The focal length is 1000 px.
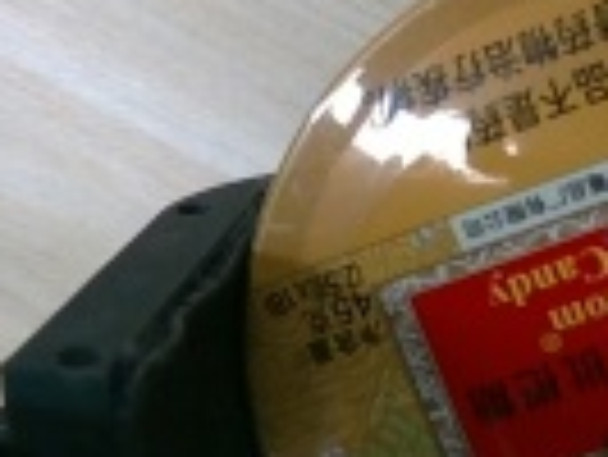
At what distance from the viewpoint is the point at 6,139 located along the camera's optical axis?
0.603 feet

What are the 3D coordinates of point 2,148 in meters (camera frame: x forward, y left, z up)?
(0.184, 0.049, 0.014)

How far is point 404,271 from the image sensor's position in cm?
7.6

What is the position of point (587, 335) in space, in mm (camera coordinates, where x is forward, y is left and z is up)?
(73, -21, -8)

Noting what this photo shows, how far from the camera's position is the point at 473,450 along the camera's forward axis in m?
0.08

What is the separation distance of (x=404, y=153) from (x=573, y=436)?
0.03 m

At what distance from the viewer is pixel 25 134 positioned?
18.3 centimetres

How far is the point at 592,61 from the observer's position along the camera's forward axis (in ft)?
0.23

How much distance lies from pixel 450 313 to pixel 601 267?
12mm

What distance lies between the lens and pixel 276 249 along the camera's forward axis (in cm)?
7.9

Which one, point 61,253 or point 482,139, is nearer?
point 482,139

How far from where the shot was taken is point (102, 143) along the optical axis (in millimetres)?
180

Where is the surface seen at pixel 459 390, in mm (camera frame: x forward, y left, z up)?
(77, -12, -13)

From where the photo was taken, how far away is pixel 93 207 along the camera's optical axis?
0.597 ft

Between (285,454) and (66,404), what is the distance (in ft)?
0.06

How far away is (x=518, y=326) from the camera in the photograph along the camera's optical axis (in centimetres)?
7.4

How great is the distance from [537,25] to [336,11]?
0.327 ft
